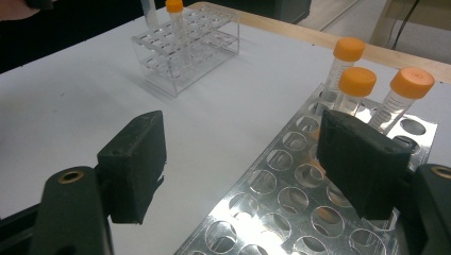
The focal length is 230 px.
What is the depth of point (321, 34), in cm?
50.4
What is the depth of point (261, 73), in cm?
37.8
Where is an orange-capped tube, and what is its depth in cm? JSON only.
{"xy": [357, 80], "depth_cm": 14.5}
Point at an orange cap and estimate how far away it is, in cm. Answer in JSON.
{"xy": [412, 82], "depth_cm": 14.4}
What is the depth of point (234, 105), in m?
0.329
